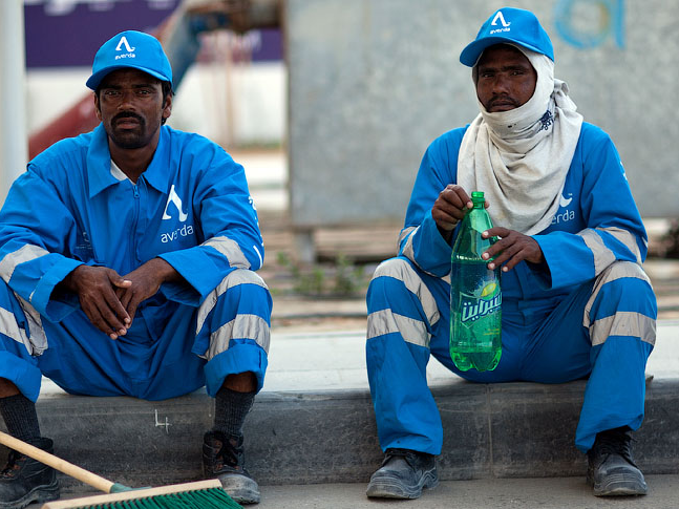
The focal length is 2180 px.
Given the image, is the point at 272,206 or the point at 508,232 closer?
the point at 508,232

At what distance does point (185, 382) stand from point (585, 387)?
56.3 inches

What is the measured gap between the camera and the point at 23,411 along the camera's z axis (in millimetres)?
7227

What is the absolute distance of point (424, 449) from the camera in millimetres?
7352

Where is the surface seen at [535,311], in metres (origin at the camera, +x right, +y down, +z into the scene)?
(0.68, 0.20, 7.59)

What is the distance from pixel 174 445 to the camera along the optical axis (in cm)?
785

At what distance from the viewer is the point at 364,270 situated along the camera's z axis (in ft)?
48.0

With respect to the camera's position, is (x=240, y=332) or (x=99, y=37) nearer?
(x=240, y=332)

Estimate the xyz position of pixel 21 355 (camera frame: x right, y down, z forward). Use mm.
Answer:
(-1058, 335, 7224)

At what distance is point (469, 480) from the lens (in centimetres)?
788

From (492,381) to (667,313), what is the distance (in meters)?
3.87

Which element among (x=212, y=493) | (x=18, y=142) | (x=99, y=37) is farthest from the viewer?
(x=99, y=37)

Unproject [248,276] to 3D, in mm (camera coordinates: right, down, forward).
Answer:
(-312, 75, 7428)

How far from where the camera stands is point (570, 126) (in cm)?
769

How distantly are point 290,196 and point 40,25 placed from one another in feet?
91.1

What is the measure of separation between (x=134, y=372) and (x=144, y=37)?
117 cm

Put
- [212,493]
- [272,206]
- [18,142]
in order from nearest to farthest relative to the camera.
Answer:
[212,493] < [18,142] < [272,206]

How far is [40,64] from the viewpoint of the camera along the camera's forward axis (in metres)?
42.3

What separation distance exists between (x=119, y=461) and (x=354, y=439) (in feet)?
2.81

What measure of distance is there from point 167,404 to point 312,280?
220 inches

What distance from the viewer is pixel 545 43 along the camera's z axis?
24.7ft

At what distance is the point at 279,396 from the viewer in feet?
25.9
